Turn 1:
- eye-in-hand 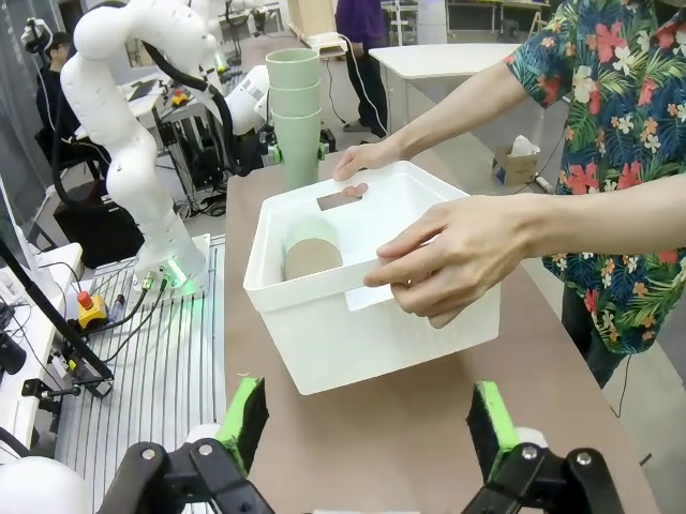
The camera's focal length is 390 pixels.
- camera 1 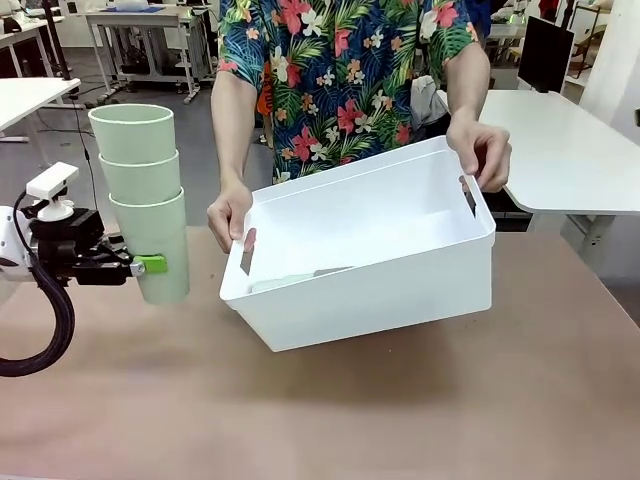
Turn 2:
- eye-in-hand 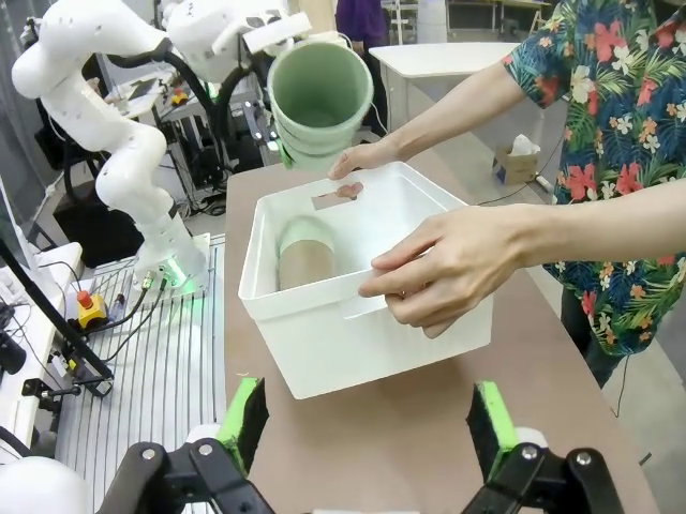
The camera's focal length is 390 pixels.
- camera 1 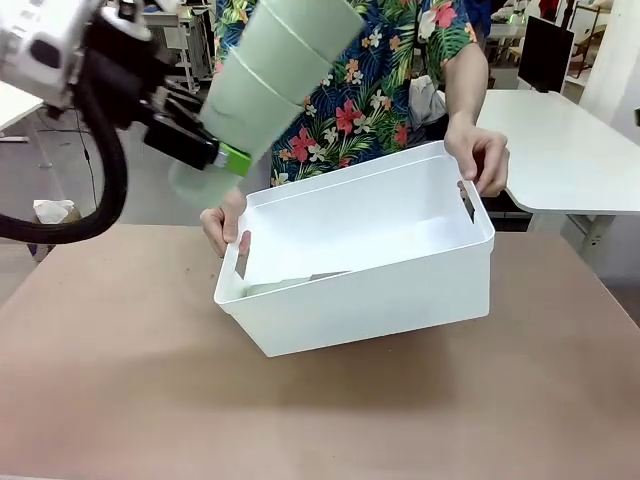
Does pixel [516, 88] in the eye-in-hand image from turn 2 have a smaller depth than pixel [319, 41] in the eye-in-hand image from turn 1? Yes.
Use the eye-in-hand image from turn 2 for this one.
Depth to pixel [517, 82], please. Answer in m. 0.55 m.
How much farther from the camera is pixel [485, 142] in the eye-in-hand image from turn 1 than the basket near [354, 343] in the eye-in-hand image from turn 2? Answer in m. 2.44 m.
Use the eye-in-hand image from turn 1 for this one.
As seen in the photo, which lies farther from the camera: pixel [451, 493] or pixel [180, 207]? Pixel [180, 207].
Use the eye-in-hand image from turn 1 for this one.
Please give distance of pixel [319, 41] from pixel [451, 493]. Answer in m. 2.34 m.
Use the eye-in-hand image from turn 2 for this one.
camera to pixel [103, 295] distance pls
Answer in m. 0.99 m.
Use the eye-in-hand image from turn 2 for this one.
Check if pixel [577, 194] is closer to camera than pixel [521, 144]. Yes.
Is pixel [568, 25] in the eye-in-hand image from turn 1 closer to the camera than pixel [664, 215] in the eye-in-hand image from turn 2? No.
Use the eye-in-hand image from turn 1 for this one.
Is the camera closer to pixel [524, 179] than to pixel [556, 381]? No.
